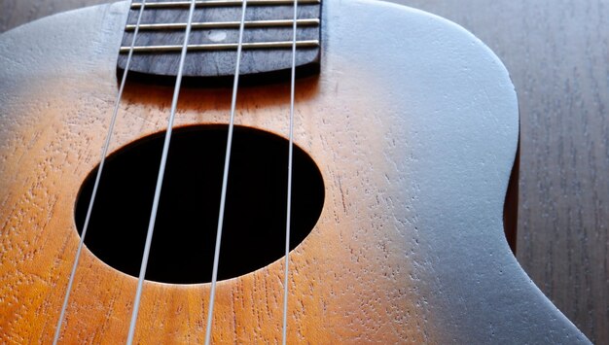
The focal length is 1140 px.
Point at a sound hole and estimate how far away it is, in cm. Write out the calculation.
Location: (199, 204)
Endpoints: (77, 222), (322, 187)
Apparent size = √((322 - 77)² + (222 - 187)²) = 247 px
Physical size ≈ 5.5 cm
Distance from the camera = focal length · physical size / apparent size = 1140 · 5.5 / 247 = 25.4 cm
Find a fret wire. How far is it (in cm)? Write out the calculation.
Location: (223, 46)
Endpoints: (120, 51), (318, 44)
Apparent size = √((318 - 120)² + (51 - 44)²) = 198 px
Physical size ≈ 4.3 cm
Distance from the camera = focal length · physical size / apparent size = 1140 · 4.3 / 198 = 24.8 cm
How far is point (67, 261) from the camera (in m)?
0.21
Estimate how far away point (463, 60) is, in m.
0.24
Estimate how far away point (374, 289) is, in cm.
20.1
